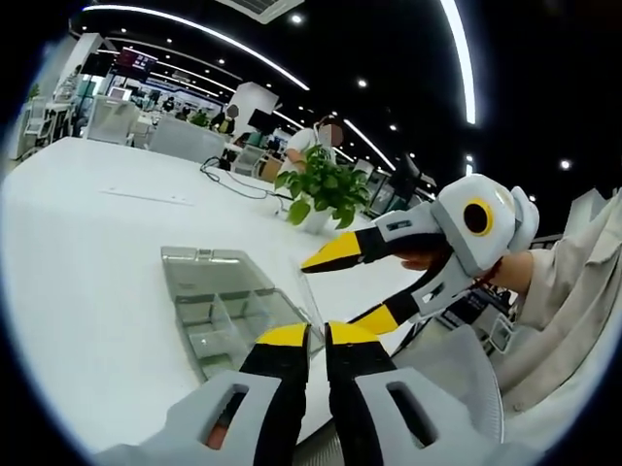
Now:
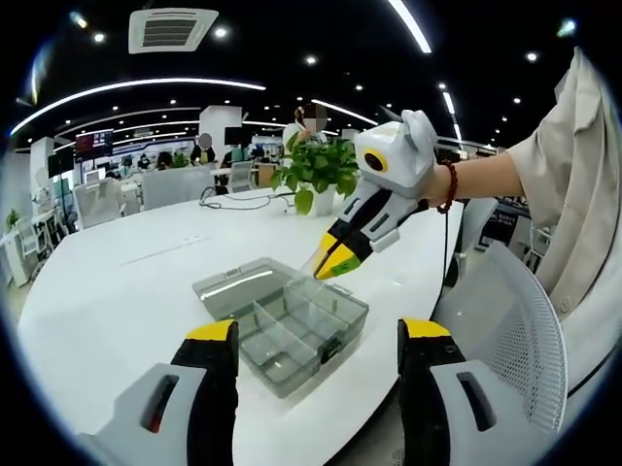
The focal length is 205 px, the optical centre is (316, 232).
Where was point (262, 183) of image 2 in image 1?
[265, 176]
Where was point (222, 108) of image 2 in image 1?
[261, 89]
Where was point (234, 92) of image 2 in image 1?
[279, 80]
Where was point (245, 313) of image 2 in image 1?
[203, 300]
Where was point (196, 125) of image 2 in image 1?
[231, 94]
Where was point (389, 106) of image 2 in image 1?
[412, 156]
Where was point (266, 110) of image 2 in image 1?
[300, 110]
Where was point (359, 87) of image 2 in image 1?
[392, 127]
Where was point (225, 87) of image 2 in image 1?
[274, 72]
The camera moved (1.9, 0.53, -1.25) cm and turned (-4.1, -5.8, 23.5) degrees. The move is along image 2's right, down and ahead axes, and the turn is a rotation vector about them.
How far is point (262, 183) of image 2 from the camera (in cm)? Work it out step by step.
Match in image 1: (265, 176)
Lens distortion: small
Corrected for the turn = (265, 176) rotated by (4.1, 5.8, -23.5) degrees = (265, 183)
Shift in x = 265 - 262 = 3 px, too small to triangulate
Depth ≈ 435.1 cm
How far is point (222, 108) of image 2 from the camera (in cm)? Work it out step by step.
Match in image 1: (261, 89)
Lens distortion: too large to triangulate
Depth ≈ 442.8 cm
